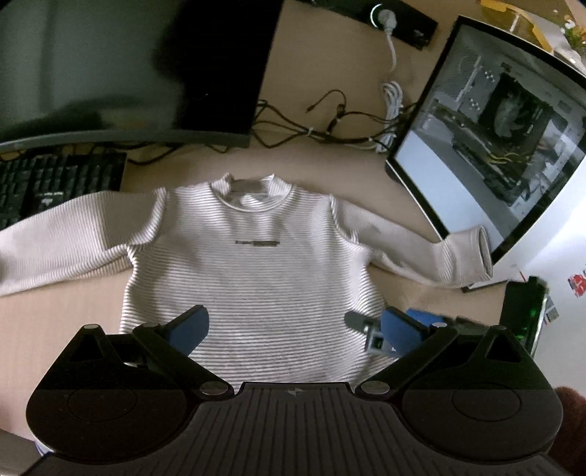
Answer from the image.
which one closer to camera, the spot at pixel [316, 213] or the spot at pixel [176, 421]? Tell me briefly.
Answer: The spot at pixel [176, 421] sits closer.
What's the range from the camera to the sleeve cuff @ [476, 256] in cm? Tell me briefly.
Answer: Close to 35.7 centimetres.
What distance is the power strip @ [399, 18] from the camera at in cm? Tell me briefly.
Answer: I'd estimate 38.3 centimetres.
